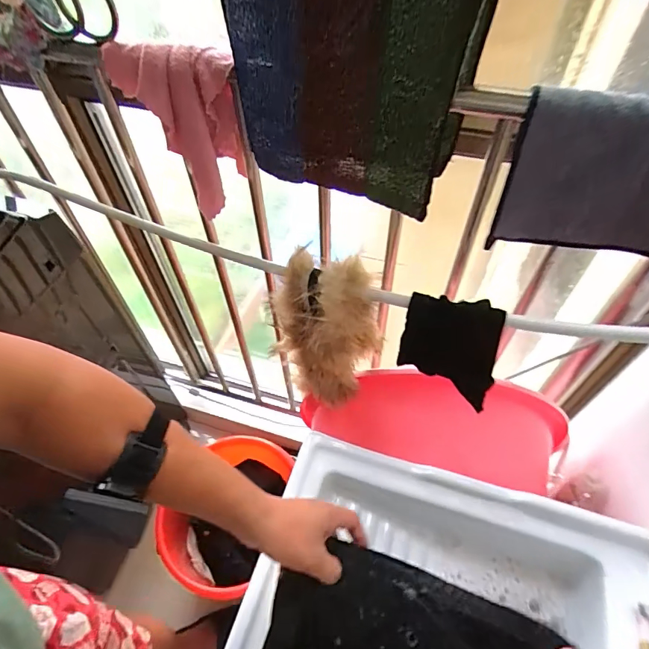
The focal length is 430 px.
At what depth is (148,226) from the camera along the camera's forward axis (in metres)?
0.676

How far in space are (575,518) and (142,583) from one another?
3.609 ft

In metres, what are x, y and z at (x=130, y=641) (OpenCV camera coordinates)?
(-0.303, 0.494, 0.666)

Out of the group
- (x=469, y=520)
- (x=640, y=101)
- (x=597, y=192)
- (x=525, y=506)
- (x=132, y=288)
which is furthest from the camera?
(x=132, y=288)

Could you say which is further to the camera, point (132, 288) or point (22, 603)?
point (132, 288)

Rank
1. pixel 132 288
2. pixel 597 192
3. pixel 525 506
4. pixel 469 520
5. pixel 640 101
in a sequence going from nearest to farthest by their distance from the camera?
pixel 640 101 < pixel 597 192 < pixel 525 506 < pixel 469 520 < pixel 132 288

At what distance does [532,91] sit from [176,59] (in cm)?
41.8

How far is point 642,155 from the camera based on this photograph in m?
0.454

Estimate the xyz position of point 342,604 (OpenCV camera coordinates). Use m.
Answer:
(0.019, 0.306, 0.467)

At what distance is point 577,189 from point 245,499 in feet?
1.666

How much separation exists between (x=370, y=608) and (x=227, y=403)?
963 millimetres

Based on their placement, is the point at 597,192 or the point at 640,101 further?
the point at 597,192

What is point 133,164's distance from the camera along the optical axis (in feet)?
2.391

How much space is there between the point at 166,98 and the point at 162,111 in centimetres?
1.9

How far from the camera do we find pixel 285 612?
459mm

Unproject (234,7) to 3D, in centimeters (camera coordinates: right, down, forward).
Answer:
(-9.6, -33.8, 45.6)

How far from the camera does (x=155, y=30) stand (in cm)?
64.9

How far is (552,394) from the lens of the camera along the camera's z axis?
2.620ft

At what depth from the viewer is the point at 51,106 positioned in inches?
27.15

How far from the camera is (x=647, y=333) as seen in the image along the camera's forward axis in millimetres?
440

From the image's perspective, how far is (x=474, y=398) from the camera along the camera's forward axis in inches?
24.46

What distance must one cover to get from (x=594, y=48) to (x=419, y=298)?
1.615m

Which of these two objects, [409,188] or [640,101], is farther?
[409,188]
